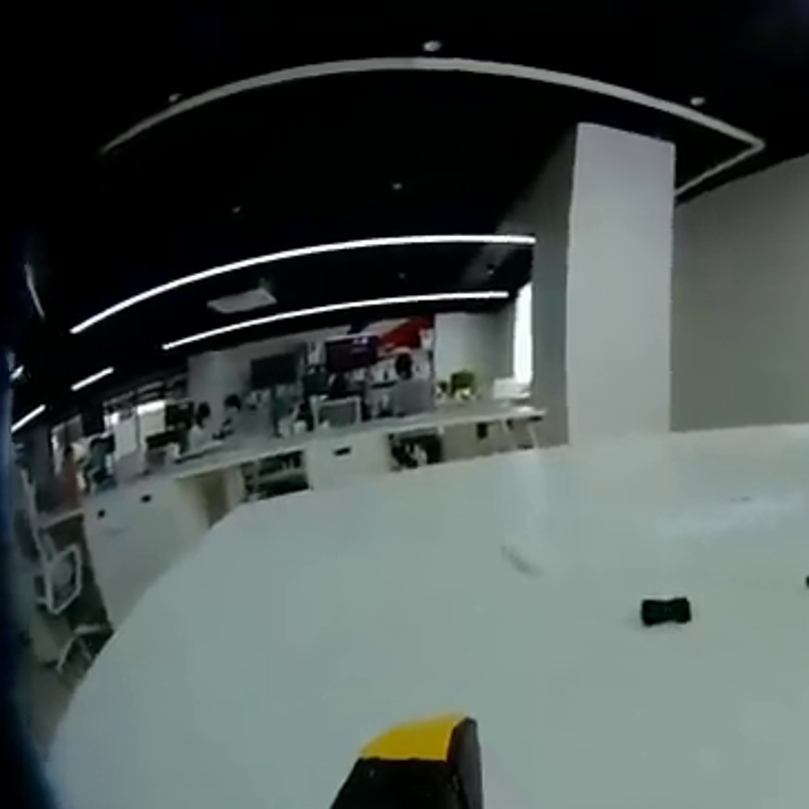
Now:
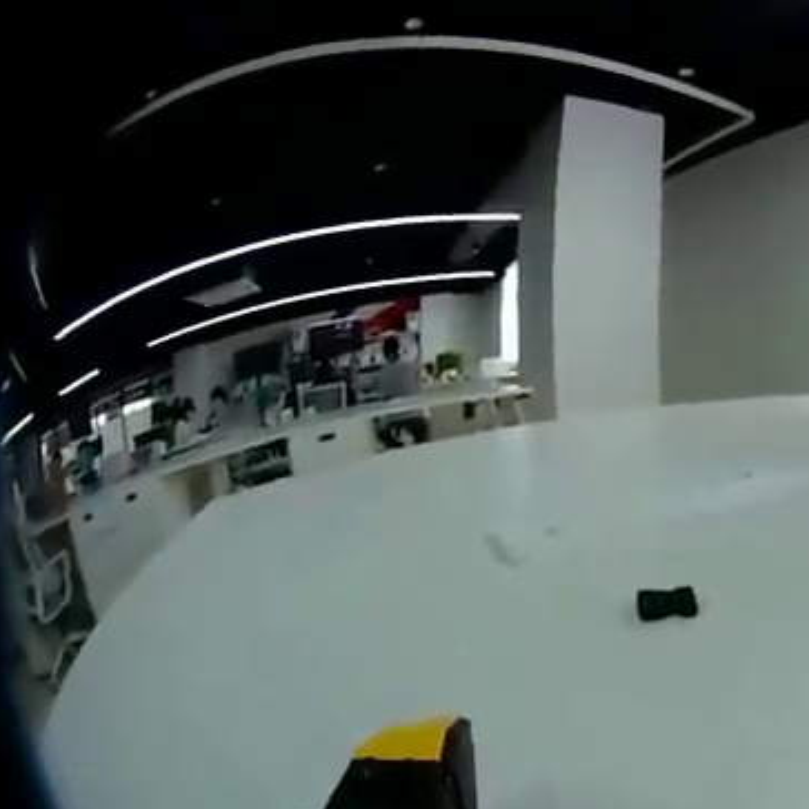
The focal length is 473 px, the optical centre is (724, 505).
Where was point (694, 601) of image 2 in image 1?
[689, 610]
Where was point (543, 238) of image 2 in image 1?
[557, 261]
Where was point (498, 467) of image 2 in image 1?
[513, 487]
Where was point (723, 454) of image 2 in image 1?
[726, 480]
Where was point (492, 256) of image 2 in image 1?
[506, 277]
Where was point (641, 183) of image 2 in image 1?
[653, 209]
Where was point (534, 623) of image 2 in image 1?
[548, 626]
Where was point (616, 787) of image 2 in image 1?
[616, 760]
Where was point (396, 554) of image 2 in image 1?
[418, 564]
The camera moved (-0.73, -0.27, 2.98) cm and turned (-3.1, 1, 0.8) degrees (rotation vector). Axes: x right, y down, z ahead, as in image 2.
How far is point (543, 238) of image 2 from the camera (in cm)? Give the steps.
Same point in image 1: (557, 261)
Lens distortion: too large to triangulate
Estimated depth ~ 198.2 cm
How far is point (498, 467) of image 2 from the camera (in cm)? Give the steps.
Same point in image 1: (513, 487)
Lens distortion: too large to triangulate
Estimated depth ~ 52.0 cm
